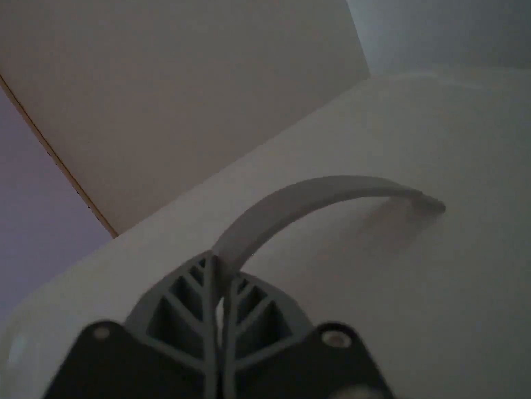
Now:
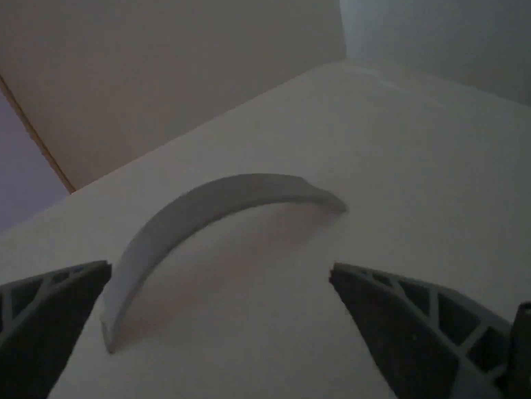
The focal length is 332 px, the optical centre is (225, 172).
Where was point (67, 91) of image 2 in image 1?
[106, 143]
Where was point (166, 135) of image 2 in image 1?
[203, 174]
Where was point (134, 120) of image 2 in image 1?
[171, 163]
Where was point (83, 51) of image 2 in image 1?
[117, 104]
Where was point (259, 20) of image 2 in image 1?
[279, 52]
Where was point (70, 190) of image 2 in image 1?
[115, 234]
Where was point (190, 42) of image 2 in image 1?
[216, 83]
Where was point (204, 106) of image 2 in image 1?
[237, 142]
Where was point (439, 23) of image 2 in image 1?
[456, 22]
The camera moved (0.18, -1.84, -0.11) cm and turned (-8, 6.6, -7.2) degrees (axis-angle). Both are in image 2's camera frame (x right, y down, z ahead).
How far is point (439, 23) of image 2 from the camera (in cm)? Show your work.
Match in image 1: (456, 22)
Lens distortion: too large to triangulate
Depth ≈ 39.1 cm
